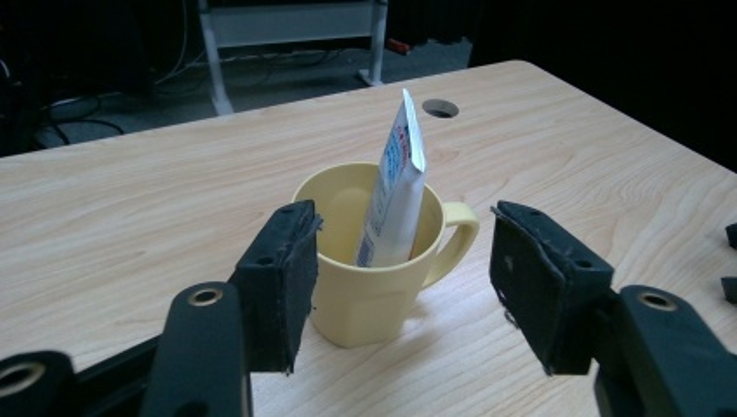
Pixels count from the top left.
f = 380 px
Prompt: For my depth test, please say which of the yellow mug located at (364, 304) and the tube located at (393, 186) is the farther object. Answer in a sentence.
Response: The yellow mug is deeper.

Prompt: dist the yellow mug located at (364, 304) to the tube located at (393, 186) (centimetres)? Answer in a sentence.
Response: It comes to 7.4 centimeters.

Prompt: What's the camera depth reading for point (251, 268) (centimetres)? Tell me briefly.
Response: Around 7.1 centimeters.

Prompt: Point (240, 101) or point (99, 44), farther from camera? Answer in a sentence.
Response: Point (240, 101) is further.

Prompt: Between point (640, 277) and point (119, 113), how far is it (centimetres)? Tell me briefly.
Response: About 184.6 centimeters apart.

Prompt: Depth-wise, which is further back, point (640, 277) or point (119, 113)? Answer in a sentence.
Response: I'd go with point (119, 113).

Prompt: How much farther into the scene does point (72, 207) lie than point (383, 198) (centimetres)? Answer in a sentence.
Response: Depth difference is 14.0 centimeters.

